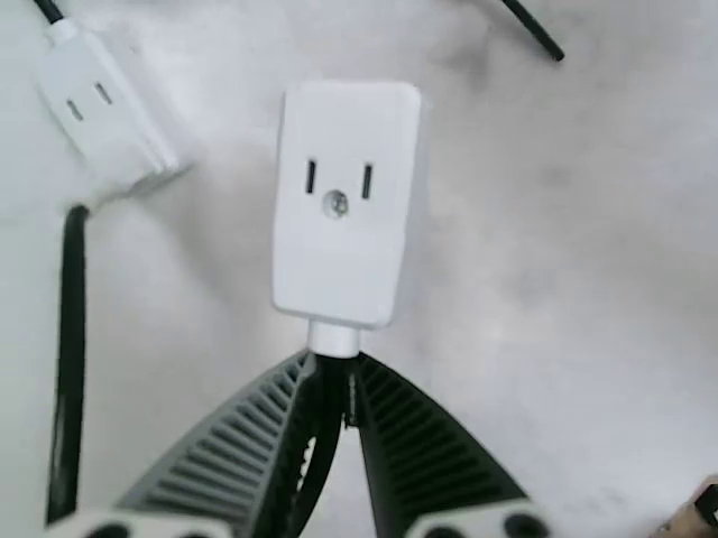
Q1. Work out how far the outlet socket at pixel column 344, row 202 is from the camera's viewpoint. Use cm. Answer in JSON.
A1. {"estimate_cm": 11.1}

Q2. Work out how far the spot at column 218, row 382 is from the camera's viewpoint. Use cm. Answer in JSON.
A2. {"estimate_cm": 21.2}

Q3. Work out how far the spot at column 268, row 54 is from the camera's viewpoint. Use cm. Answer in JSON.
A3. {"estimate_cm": 15.4}

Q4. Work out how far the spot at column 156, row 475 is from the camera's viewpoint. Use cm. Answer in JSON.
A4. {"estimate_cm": 8.9}

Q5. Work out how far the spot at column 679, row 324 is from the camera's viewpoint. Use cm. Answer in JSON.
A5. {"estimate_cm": 20.1}

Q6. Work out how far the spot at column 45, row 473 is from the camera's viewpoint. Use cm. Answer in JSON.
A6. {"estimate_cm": 23.7}

